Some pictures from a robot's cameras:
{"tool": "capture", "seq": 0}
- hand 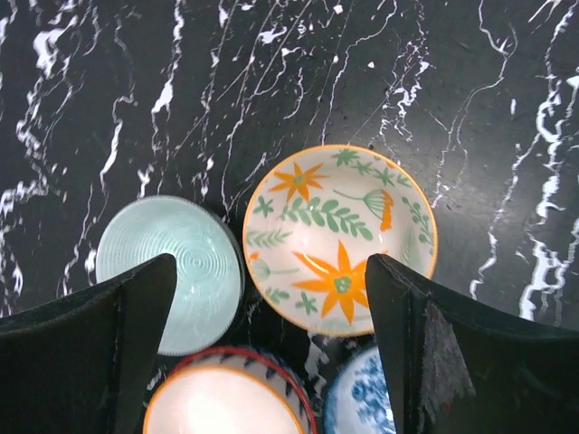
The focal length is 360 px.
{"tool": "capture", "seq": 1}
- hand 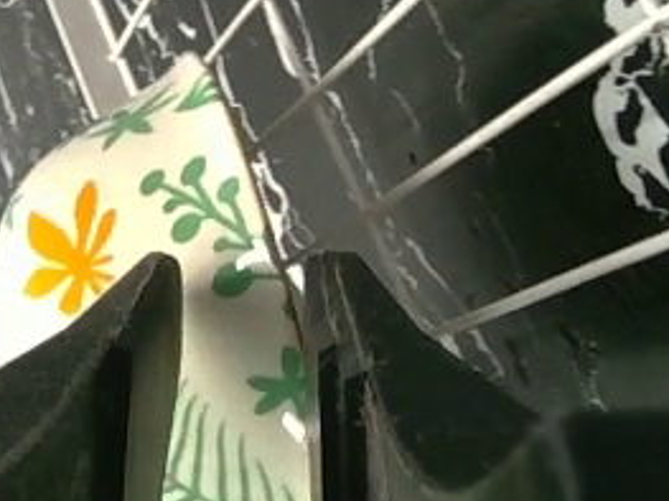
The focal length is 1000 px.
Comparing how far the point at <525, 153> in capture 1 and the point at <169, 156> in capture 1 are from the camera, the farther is the point at <525, 153> in capture 1.
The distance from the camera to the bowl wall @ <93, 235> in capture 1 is 160 mm.
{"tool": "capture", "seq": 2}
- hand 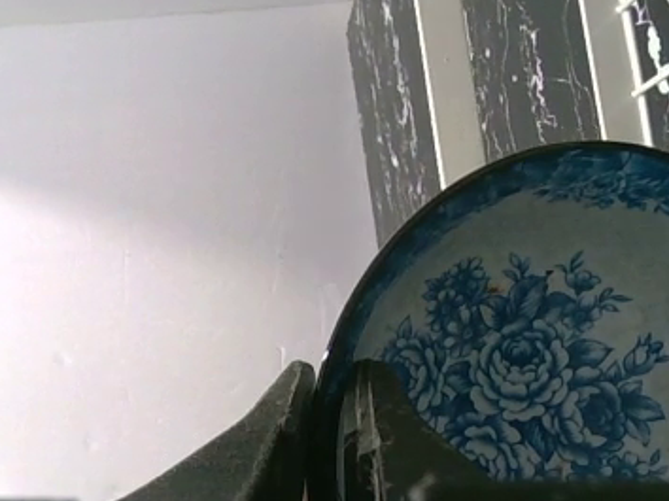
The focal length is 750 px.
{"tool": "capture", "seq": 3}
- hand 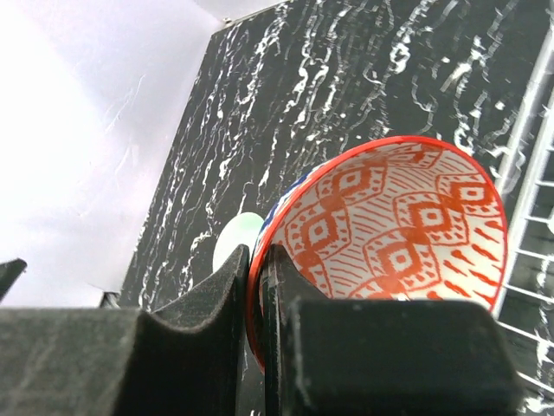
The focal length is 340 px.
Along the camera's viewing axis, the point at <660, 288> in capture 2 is 164 mm out.
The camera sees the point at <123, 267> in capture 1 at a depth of 157 mm.
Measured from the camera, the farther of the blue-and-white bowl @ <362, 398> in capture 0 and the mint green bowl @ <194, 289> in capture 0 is the mint green bowl.
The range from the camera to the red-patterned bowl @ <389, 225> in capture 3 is 188 mm.
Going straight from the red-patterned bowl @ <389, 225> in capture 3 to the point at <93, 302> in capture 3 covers 833 mm.
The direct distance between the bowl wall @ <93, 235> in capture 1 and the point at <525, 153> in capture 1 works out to 104 mm.
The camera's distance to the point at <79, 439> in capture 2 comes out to 932 mm.
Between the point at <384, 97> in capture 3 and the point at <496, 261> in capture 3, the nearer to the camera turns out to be the point at <496, 261> in capture 3.
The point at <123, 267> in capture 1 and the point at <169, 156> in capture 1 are 19 mm apart.
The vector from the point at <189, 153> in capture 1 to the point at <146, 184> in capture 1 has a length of 9 mm.
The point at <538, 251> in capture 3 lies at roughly 269 mm from the camera.
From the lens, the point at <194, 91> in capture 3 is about 825 mm away.
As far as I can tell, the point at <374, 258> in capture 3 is 195 mm from the camera.
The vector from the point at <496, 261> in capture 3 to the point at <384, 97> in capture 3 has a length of 300 mm.
